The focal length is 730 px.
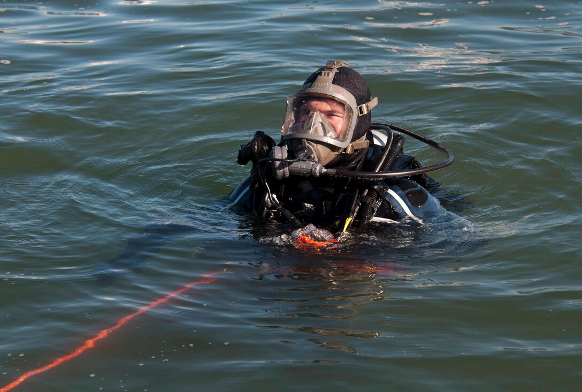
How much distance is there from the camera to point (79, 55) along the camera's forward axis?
9297 millimetres

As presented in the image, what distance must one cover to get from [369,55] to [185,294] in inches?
223

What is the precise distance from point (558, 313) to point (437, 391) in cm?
101

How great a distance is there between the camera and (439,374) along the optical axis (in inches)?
121

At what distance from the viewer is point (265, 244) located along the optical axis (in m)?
4.40

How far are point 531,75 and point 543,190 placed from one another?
2750 mm

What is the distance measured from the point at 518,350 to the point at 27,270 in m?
2.69

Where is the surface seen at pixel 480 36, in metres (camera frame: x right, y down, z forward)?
(2.47, -2.08, 9.54)

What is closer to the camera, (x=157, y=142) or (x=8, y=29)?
(x=157, y=142)

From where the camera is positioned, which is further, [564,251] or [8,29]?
[8,29]

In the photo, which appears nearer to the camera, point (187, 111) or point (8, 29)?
point (187, 111)

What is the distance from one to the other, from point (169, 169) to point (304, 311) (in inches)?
116

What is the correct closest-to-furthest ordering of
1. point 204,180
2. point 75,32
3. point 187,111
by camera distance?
point 204,180 < point 187,111 < point 75,32

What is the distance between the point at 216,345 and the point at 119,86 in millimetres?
5434

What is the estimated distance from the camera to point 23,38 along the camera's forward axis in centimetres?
999

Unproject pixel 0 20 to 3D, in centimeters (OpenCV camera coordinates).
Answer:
(-427, -258, 1073)

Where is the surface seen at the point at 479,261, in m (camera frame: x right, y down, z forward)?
(1.10, 0.38, 4.26)

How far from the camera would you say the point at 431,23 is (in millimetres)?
10148

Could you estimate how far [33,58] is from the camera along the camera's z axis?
919cm

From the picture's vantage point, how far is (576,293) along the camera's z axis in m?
3.84

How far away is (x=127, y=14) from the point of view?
11.2m

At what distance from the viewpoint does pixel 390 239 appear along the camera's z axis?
435 cm

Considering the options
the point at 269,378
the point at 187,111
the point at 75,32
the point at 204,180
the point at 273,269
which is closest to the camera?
the point at 269,378
